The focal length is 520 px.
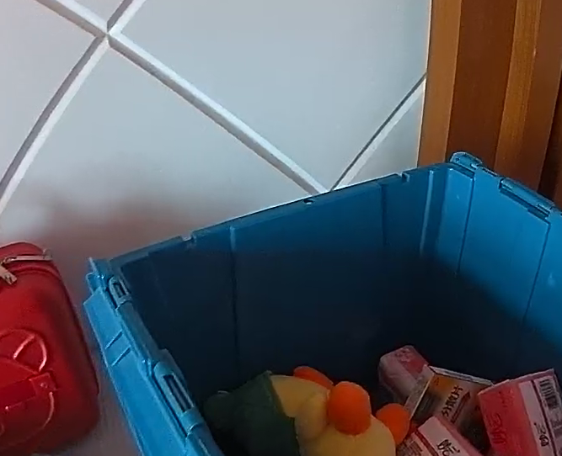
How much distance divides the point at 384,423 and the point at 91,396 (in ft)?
1.107

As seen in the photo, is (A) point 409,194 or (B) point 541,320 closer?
(B) point 541,320

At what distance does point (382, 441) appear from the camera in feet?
1.345

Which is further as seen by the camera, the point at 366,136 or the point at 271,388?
the point at 366,136

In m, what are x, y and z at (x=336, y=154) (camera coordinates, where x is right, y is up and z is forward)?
(0.085, 0.114, 0.788)

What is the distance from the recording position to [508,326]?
512mm

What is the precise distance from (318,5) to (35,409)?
0.614 meters

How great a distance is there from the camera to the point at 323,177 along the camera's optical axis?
79.6cm

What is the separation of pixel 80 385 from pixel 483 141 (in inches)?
26.07

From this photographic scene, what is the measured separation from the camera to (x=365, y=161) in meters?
0.822

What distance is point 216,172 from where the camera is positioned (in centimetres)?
70.5

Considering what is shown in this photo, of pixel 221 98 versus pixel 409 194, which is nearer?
pixel 409 194

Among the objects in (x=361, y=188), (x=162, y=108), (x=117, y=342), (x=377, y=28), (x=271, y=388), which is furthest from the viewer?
(x=377, y=28)

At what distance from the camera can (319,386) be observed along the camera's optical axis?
441 millimetres

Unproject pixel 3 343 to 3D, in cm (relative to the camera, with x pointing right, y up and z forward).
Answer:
(-27.9, -10.7, 45.8)

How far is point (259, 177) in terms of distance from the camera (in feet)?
2.435

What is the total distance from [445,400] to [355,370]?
14.9 centimetres

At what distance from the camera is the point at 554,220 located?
444 millimetres

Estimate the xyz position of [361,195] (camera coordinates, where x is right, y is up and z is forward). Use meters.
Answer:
(0.076, 0.032, 0.494)

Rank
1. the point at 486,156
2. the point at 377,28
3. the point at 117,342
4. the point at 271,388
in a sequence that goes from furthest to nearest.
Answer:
the point at 486,156
the point at 377,28
the point at 271,388
the point at 117,342

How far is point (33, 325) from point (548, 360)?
52.6 centimetres

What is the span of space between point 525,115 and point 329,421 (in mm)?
566

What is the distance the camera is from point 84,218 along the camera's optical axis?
0.637 m
